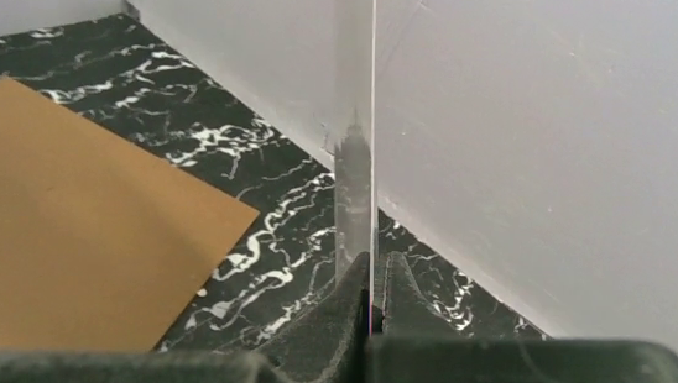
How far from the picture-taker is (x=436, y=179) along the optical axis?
64.7 centimetres

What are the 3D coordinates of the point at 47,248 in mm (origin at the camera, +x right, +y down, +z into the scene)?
(-245, 49, 486)

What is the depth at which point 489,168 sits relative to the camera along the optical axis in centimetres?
60.5

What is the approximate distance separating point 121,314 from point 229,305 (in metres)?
0.090

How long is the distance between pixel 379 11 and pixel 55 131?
14.29 inches

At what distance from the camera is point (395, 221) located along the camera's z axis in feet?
2.219

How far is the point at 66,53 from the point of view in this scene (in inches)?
26.89

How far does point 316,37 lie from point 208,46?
0.178 meters

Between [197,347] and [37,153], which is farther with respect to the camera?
[37,153]

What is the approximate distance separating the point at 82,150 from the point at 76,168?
2.9 centimetres

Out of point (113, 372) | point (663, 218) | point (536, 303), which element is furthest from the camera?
point (536, 303)

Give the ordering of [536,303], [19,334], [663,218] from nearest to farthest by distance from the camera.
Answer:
[19,334]
[663,218]
[536,303]

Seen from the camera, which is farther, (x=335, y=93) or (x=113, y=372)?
(x=335, y=93)

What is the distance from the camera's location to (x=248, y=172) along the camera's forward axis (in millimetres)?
645

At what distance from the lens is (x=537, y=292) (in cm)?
62.9

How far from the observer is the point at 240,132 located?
691 millimetres

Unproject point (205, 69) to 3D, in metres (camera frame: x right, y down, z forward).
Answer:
(-0.177, -0.165, 0.758)

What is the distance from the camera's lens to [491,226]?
631 mm

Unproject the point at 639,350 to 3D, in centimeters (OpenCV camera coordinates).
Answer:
(1.9, 1.0, 3.2)

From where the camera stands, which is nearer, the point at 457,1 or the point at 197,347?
the point at 197,347

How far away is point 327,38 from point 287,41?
0.059m

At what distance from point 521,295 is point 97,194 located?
48.3cm

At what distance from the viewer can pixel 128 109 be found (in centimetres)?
65.1
